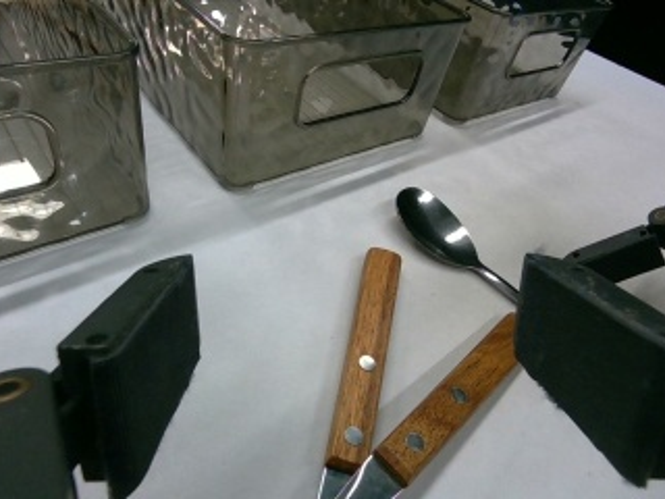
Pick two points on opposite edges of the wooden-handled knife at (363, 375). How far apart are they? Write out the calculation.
Actual size ≈ 1.5 cm
Edge pixels: (341, 371), (382, 379)
Size in the image = √((382 - 341)² + (379 - 371)²) = 42 px
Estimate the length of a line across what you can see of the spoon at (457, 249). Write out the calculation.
Actual size ≈ 6.9 cm
Edge pixels: (400, 192), (498, 290)
Size in the image = √((498 - 400)² + (290 - 192)²) = 139 px
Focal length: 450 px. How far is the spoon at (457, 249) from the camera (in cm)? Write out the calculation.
Depth = focal length · actual size / size in the image = 450 · 6.9 / 139 = 22.3 cm
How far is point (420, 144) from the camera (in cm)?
29.7
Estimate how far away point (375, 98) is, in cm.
31.8
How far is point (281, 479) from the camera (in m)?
0.139
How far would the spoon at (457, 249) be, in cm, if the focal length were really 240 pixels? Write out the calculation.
Depth = focal length · actual size / size in the image = 240 · 6.9 / 139 = 11.9 cm
